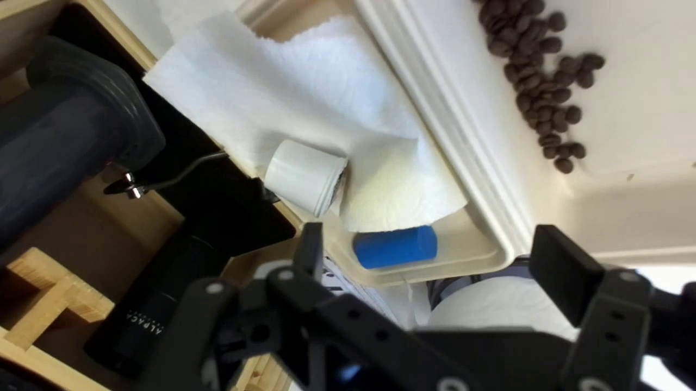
Q1. How far are the surface at 504,65 and the white paper sheet seen at 327,92 from each other?
A1. They're about 104 millimeters apart.

Q2. I need to know: is the surface at 213,309 over 53 millimeters from the camera?
A2. yes

Q3. What depth does the camera see the K-cup seen at 304,177 at?
A3. 216 millimeters or so.

Q4. Need depth of the white paper sheet seen at 327,92 from the camera.
A4. The white paper sheet seen at 327,92 sits about 193 millimeters away.

Q5. Need depth of the surface at 678,188 from the camera.
A5. It's roughly 227 millimeters from the lens.

